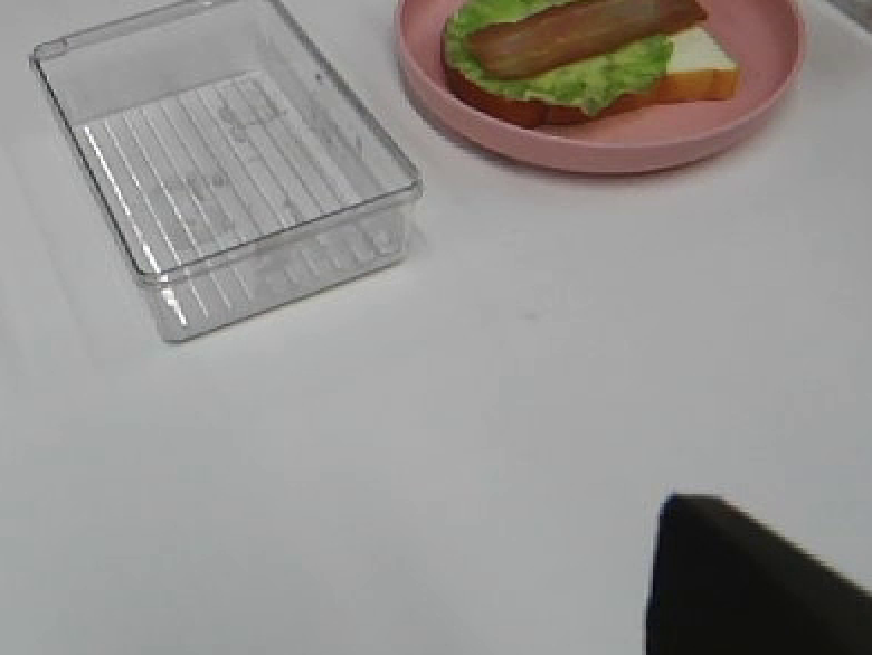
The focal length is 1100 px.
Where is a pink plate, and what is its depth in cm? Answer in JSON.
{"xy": [754, 16], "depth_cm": 60.0}
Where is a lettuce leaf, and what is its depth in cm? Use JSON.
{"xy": [589, 83], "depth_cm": 55.6}
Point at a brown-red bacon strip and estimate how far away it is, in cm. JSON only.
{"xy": [584, 27], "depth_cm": 57.8}
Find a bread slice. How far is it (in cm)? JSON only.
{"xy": [703, 72], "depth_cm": 56.3}
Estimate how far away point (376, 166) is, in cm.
51.9
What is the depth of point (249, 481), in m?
0.44
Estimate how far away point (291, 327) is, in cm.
49.4
